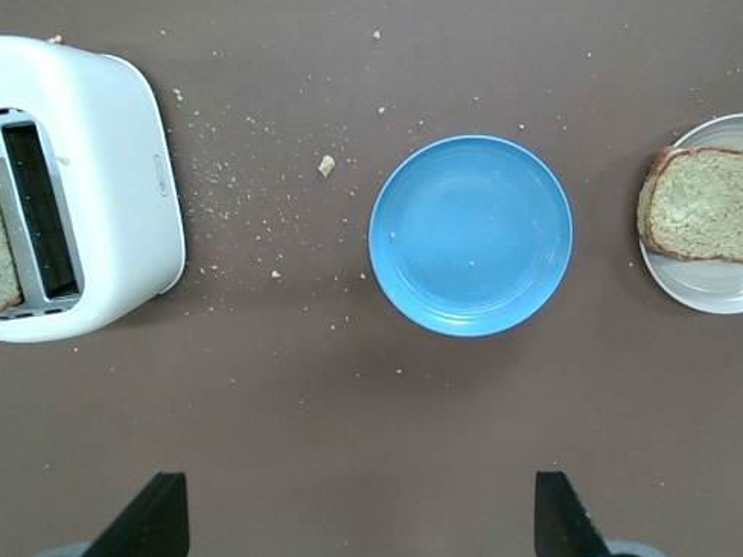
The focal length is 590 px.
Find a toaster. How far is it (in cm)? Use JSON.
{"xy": [63, 119], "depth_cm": 40.9}
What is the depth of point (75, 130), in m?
0.414
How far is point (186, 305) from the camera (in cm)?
60.5
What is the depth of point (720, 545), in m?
0.673
